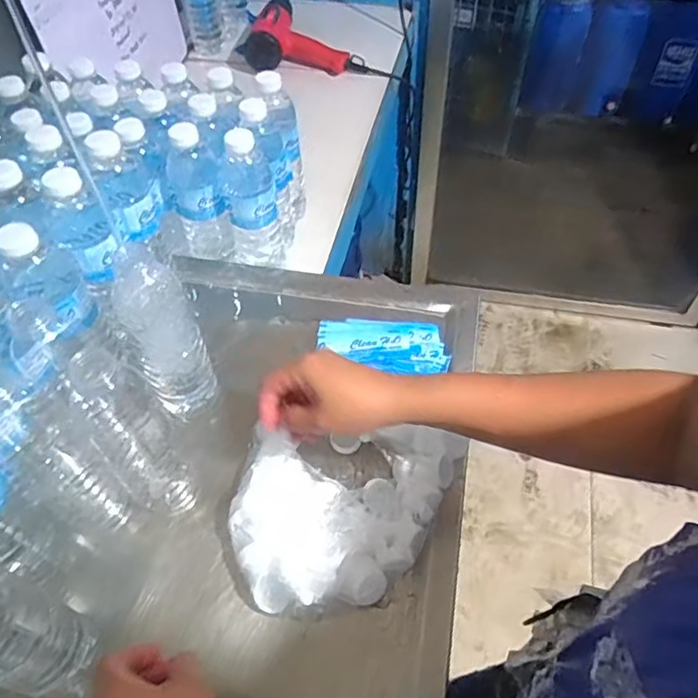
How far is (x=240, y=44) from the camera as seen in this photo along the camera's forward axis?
1.15 meters

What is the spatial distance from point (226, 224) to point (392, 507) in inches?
15.87

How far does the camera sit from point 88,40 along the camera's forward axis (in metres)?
0.85

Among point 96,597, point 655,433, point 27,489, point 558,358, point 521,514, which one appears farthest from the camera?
point 558,358

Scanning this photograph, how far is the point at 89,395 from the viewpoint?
0.53 meters

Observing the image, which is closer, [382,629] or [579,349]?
[382,629]

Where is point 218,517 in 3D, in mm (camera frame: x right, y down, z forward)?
(-123, 158, 544)

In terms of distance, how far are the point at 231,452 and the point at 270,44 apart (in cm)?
79.4

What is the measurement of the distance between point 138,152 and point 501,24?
5.479ft

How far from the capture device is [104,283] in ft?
1.86

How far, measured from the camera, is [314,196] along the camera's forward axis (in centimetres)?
123.8

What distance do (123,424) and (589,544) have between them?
1.17 meters

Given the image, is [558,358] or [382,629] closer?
[382,629]

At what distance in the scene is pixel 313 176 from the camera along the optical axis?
1.21 m

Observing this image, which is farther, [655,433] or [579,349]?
[579,349]

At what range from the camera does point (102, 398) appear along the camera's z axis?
538 millimetres

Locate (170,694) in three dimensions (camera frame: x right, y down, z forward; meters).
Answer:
(-0.105, 0.203, 0.340)

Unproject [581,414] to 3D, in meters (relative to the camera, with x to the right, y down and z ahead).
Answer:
(0.172, 0.049, 0.424)

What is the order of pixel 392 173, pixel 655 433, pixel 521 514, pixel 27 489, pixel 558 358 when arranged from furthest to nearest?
1. pixel 558 358
2. pixel 392 173
3. pixel 521 514
4. pixel 27 489
5. pixel 655 433

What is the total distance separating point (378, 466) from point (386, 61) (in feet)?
3.55

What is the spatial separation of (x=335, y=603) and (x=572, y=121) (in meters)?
2.16

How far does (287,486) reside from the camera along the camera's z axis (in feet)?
1.75

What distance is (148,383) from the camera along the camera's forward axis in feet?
1.88
